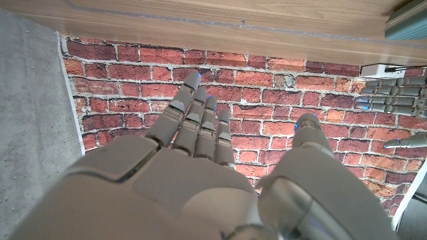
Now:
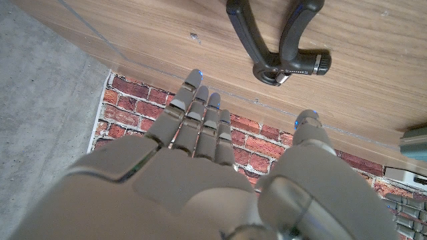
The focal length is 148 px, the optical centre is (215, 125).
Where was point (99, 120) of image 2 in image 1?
[73, 97]
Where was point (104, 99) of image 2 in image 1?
[68, 72]
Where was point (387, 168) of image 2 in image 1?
[363, 67]
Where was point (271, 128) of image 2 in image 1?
[257, 57]
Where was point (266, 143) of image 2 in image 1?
[255, 73]
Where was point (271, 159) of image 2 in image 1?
[261, 87]
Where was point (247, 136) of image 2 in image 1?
[235, 72]
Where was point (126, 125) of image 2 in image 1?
[106, 96]
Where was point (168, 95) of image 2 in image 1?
[139, 49]
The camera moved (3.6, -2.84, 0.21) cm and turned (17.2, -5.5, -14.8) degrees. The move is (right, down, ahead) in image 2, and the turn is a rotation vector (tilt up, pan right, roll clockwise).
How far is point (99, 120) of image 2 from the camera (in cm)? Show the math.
Same point in image 1: (73, 97)
Lens distortion: small
Without the rotation = (73, 97) rotated by (-17.2, 5.5, 14.8) degrees = (108, 112)
Shift in x = 108 - 99 = 9 px, too small to triangulate
Estimated depth ≈ 65.0 cm
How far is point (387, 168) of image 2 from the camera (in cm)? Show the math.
Same point in image 1: (363, 67)
Lens distortion: small, but non-square pixels can throw off triangulation
Estimated depth ≈ 65.0 cm
